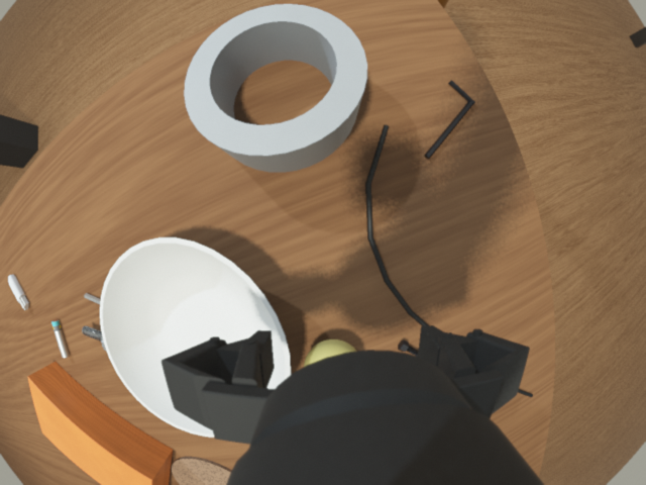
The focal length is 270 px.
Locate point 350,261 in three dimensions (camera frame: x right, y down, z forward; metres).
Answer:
(0.019, 0.013, 0.186)

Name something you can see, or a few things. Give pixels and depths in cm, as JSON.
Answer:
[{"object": "box", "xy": [98, 429], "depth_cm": 16.4}, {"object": "bowl", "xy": [178, 315], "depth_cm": 18.6}, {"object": "hex key", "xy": [453, 121], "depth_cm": 17.4}, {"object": "battery", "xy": [60, 338], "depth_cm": 18.7}, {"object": "bolt", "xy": [408, 348], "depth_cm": 18.4}, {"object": "plug", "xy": [22, 293], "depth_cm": 18.9}]

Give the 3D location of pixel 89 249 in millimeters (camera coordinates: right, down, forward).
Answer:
(-220, 6, 188)

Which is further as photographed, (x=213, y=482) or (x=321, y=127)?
(x=213, y=482)

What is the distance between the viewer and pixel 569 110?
792 mm

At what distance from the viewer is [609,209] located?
0.818 metres

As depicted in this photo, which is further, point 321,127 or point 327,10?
point 327,10

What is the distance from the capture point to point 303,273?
18.7 cm

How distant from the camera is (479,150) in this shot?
179 millimetres

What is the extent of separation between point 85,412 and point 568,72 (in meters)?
1.951

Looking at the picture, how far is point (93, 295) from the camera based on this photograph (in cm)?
19.1

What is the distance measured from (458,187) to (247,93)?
17.4 cm

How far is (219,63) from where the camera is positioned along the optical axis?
137 millimetres

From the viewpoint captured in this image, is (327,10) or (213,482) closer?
(327,10)

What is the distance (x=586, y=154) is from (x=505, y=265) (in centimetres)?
135.0

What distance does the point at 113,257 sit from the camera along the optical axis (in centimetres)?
18.8

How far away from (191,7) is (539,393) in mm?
1581

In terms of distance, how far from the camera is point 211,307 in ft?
0.608
